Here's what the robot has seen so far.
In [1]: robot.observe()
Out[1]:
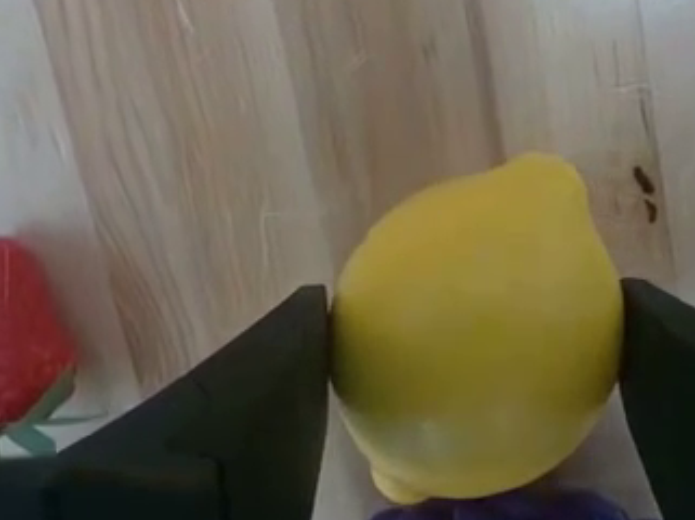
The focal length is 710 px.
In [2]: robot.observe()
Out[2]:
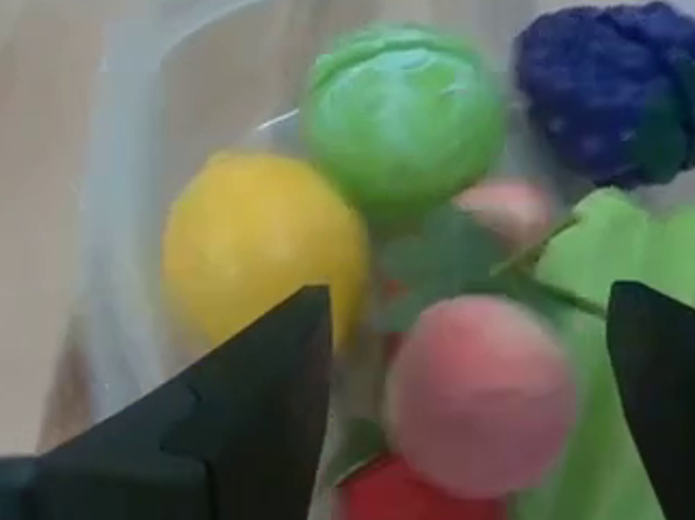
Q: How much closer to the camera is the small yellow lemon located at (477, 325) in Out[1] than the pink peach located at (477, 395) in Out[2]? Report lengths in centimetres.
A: 2.8 cm
